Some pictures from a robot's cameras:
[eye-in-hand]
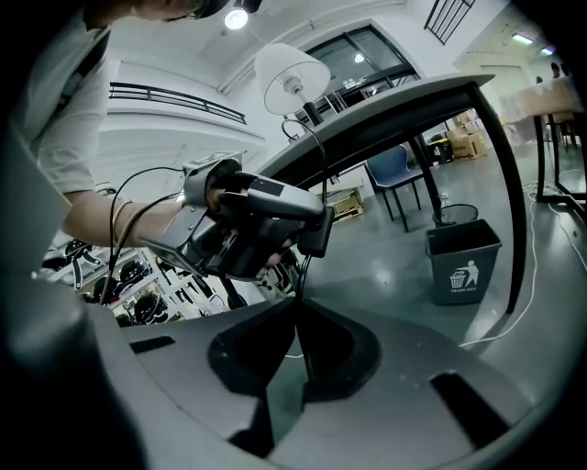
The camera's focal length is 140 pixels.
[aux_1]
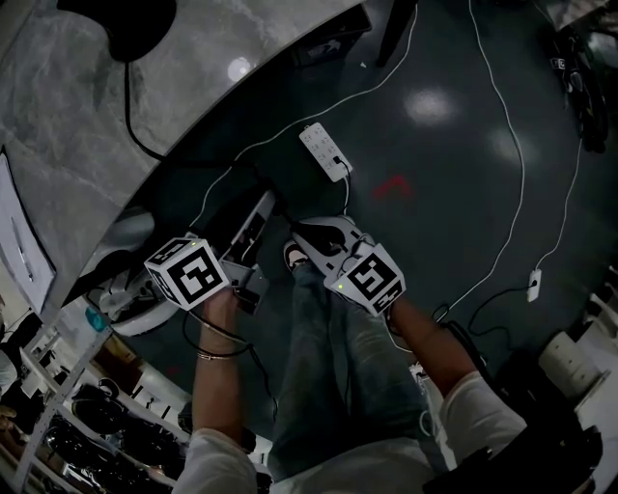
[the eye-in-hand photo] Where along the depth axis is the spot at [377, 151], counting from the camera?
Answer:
60.1cm
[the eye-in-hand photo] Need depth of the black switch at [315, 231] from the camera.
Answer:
14.1cm
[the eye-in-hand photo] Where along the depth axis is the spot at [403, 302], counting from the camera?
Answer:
51.6cm
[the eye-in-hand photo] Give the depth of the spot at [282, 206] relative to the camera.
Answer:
12.8cm
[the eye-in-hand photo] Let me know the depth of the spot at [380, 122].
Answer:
21.4cm
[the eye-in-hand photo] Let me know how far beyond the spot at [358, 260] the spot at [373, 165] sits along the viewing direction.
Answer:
17.3cm
